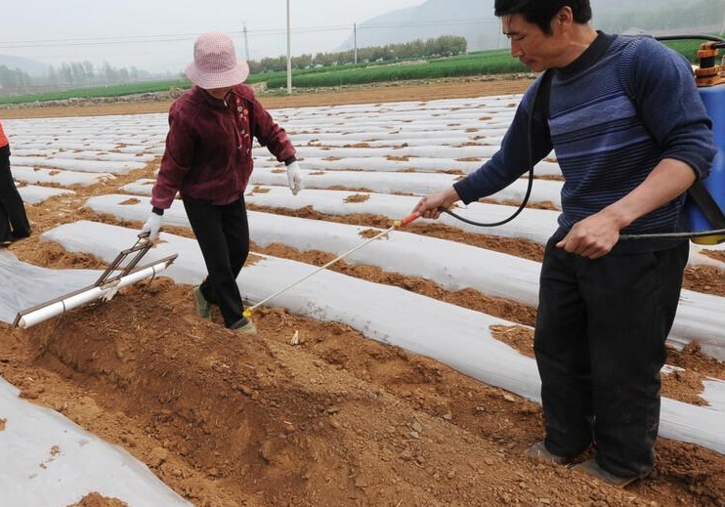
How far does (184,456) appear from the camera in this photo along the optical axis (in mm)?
2279

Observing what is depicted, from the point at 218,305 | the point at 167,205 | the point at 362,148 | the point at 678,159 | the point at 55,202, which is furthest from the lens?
the point at 362,148

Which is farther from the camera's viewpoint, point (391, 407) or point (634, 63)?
point (391, 407)

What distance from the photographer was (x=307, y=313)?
3335 mm

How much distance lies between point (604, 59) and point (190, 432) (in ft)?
6.80

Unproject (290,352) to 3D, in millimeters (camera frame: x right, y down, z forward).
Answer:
(-373, 506, 2796)

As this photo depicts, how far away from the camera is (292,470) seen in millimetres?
2108

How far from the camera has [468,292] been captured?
139 inches

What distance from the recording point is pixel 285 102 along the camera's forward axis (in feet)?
65.8

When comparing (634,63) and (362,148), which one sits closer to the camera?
(634,63)

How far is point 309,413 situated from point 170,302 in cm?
150

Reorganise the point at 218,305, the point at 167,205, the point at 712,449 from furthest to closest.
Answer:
the point at 218,305, the point at 167,205, the point at 712,449

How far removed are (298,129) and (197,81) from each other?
778 cm

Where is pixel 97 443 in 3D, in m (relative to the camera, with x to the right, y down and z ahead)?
(-1.07, 0.77, 2.08)

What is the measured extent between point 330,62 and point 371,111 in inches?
1427

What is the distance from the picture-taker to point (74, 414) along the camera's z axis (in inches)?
92.4

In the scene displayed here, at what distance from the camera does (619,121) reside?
168 centimetres

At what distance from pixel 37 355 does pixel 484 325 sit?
2.50 meters

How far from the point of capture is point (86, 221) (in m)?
5.00

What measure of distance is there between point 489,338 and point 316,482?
1228 mm

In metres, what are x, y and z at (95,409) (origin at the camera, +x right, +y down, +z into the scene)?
(-1.25, 0.73, 2.42)

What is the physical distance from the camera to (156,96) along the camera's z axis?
3025cm

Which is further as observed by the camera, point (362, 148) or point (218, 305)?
point (362, 148)
